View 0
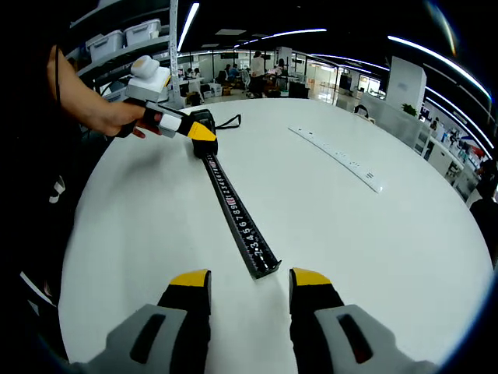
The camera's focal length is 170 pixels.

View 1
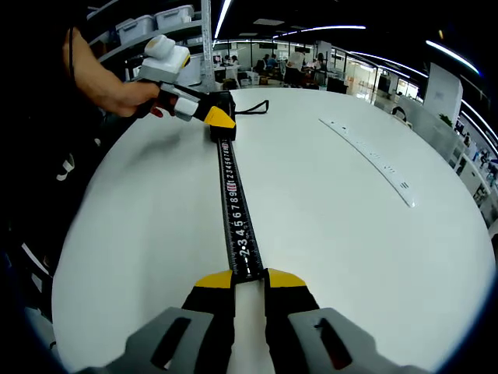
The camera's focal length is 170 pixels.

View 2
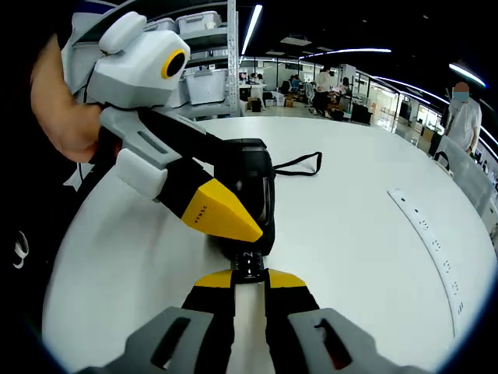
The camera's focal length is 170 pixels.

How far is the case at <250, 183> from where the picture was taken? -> About 10.7 centimeters
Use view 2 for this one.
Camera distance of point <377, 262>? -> About 12.2 centimeters
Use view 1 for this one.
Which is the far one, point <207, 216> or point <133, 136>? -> Point <133, 136>
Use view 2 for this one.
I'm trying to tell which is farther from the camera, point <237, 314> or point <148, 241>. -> Point <148, 241>
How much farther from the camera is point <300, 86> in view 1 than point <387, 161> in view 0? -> 319.2 centimeters
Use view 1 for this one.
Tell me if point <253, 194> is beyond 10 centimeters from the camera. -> Yes
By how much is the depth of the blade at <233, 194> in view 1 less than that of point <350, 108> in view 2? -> 328.9 centimeters
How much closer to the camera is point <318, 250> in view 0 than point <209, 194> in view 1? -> 2.6 centimeters
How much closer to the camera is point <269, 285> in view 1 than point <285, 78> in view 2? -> 465.4 centimeters
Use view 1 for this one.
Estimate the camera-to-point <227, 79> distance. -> About 348.6 centimeters
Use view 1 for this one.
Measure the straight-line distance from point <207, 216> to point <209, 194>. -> About 3.2 centimeters
